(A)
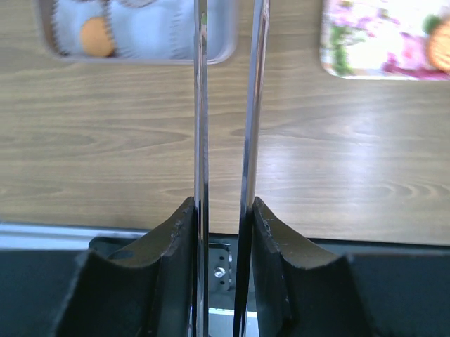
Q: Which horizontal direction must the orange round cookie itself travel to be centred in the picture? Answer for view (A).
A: Right
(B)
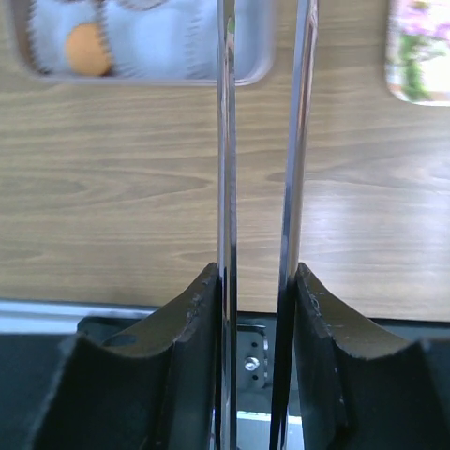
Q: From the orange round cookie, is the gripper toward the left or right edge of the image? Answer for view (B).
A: Right
